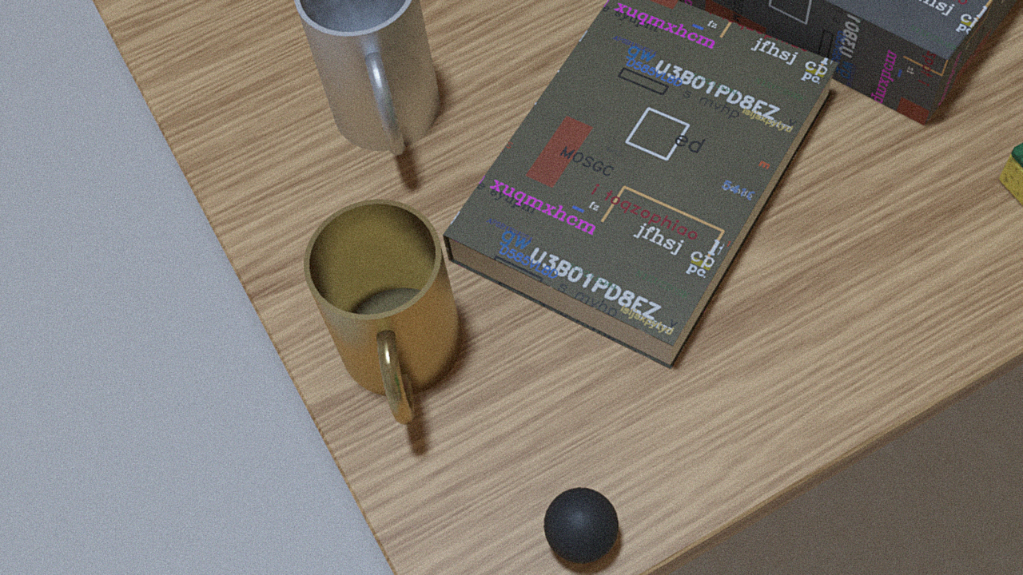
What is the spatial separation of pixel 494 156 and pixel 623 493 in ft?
0.789

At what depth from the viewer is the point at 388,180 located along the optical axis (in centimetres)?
79.9

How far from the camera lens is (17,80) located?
1703 millimetres

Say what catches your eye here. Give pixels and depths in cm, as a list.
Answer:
- ball (581,525): 63.9 cm
- book (642,171): 74.9 cm

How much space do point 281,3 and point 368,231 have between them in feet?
0.861

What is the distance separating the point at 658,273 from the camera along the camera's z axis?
0.715 meters

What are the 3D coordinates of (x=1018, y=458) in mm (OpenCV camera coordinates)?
(547, 185, 1341)

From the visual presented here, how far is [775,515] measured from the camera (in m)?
1.332

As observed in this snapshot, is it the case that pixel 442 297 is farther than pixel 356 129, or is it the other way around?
pixel 356 129

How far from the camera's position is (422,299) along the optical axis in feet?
2.114

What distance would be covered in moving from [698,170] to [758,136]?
44mm

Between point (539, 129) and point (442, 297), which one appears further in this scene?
point (539, 129)

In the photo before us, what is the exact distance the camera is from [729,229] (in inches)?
28.55

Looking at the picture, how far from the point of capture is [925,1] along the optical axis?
0.750 meters

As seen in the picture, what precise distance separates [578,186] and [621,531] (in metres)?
0.207

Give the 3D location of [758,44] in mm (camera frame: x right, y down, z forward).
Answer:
(157, -154, 788)

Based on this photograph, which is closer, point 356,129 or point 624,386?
point 624,386

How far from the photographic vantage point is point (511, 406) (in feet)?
2.350
